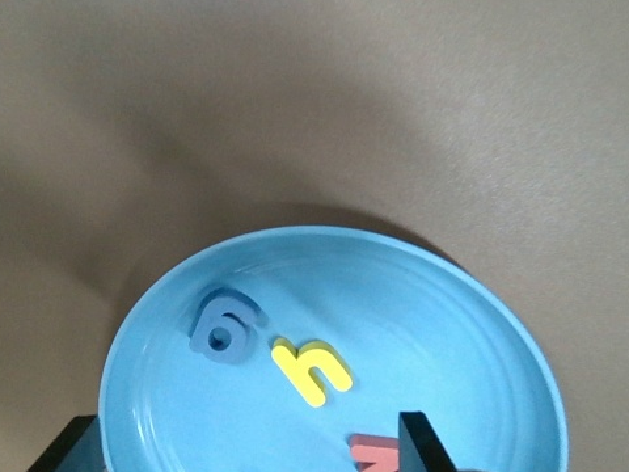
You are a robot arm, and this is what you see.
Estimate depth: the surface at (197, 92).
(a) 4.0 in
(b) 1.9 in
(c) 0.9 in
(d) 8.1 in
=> d
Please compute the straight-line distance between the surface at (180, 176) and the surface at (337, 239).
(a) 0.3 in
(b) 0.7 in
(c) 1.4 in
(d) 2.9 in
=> d
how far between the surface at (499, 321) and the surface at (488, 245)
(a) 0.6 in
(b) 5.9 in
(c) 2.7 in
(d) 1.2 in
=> d
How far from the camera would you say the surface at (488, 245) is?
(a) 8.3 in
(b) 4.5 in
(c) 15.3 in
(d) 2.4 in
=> a
